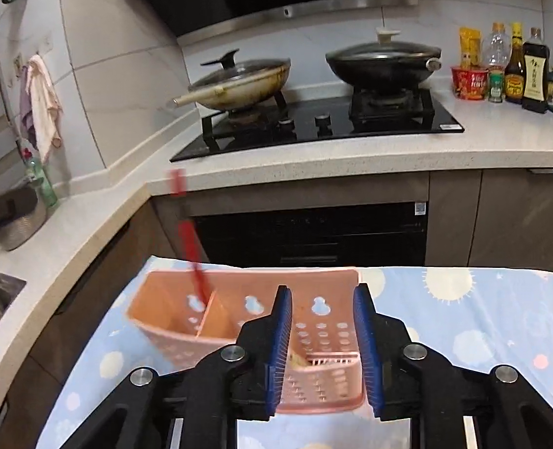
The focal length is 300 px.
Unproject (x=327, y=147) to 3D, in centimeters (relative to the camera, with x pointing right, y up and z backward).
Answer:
(10.8, 16.7, -63.9)

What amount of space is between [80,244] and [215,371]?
0.622 metres

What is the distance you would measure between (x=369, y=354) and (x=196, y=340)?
155 millimetres

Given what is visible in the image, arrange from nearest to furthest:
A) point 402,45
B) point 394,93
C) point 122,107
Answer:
point 402,45 → point 394,93 → point 122,107

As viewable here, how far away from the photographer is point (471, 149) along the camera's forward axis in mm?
501

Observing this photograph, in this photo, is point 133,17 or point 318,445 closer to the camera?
point 318,445

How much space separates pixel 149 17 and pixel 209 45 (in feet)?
0.927

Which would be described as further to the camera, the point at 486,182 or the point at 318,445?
the point at 486,182

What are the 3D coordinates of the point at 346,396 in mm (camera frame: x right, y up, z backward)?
(58, -155, -238)

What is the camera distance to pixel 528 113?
2.043 feet

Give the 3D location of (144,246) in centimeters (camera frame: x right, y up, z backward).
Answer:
(-34.7, -5.7, -74.5)

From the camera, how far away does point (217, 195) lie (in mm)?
717

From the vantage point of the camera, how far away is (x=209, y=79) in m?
0.787

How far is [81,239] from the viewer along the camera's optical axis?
0.565 m

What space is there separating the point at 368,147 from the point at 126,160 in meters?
0.689

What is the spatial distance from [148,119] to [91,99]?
26.3 centimetres

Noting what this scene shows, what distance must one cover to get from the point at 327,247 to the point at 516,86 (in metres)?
0.789

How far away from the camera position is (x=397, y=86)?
0.684 meters

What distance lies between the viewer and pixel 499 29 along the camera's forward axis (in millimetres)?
657

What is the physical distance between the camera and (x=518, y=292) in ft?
0.937

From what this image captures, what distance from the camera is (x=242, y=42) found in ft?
3.319

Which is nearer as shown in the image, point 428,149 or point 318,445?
point 318,445

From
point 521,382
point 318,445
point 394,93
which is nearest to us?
point 521,382
